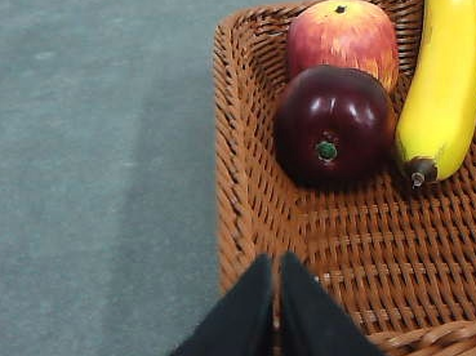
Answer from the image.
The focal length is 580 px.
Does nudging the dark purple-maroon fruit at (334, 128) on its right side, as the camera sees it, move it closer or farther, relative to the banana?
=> farther
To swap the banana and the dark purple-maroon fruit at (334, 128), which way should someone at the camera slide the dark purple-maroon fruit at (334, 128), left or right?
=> right
